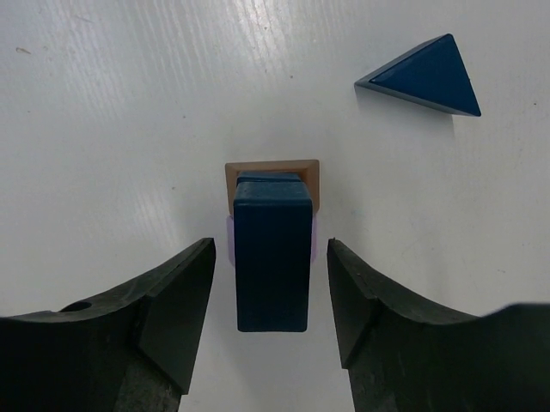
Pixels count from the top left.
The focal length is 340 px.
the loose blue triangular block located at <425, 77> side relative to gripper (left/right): right
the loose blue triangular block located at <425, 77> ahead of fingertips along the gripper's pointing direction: 6 cm
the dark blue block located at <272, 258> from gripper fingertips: 2 cm
